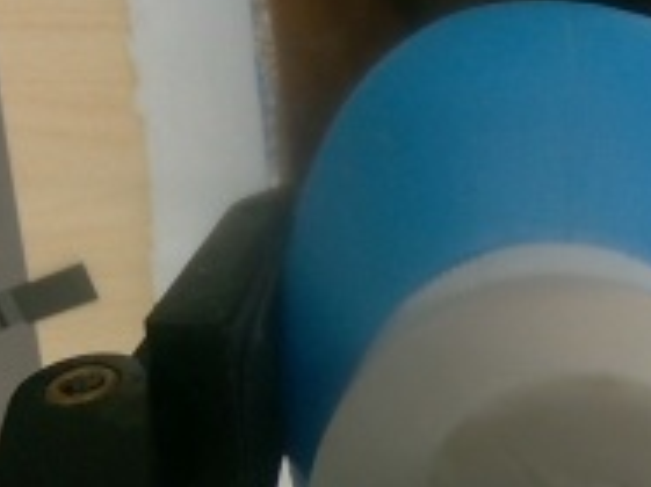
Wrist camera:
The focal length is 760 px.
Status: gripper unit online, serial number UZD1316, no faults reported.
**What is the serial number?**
The serial number is UZD1316.

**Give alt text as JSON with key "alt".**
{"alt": "Blurry close-up of a rounded blue and whitish object beside a black gripper part, with pale wood behind"}

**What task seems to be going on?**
Grasping or handling an object

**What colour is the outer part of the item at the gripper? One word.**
Blue

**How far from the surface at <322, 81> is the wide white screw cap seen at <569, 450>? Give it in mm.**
Roughly 150 millimeters

